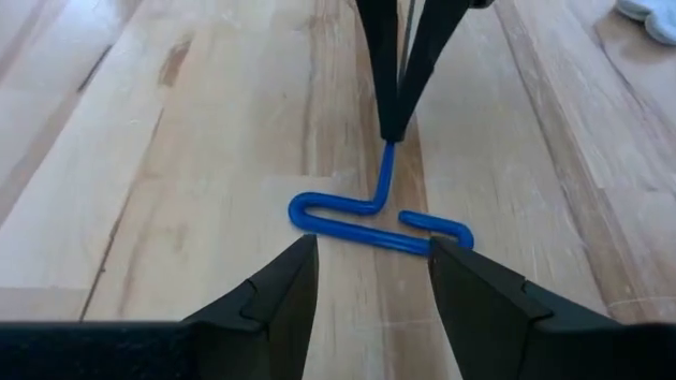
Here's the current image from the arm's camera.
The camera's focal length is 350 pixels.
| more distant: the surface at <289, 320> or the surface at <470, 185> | The surface at <470, 185> |
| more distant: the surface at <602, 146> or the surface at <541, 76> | The surface at <541, 76> |
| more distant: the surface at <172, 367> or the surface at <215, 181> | The surface at <215, 181> |
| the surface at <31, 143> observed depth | 17 centimeters |
